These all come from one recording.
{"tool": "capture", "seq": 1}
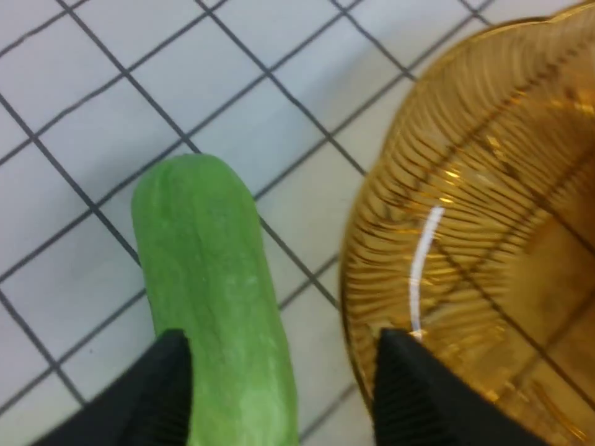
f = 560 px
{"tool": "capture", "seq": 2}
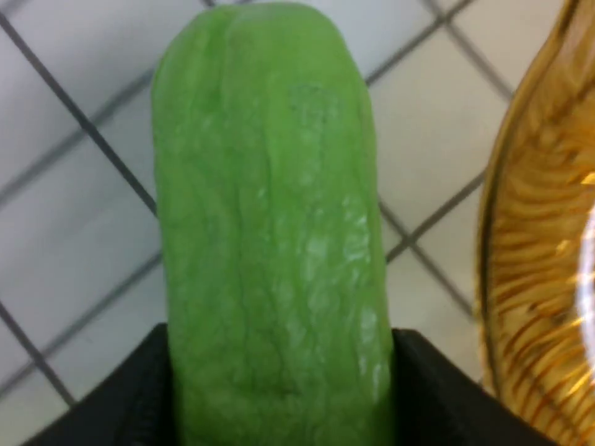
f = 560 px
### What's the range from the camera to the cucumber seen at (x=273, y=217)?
around 9.2 cm

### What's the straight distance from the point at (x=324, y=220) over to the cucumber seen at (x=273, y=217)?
around 0.9 cm

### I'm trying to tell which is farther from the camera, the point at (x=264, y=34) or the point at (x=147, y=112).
the point at (x=147, y=112)

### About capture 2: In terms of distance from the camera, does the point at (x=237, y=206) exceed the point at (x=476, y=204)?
no

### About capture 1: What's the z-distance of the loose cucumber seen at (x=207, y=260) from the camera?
around 17.6 cm

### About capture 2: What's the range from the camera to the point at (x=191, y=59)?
around 10.0 cm

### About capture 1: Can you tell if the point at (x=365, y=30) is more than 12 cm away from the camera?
yes

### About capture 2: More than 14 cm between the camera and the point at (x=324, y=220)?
no

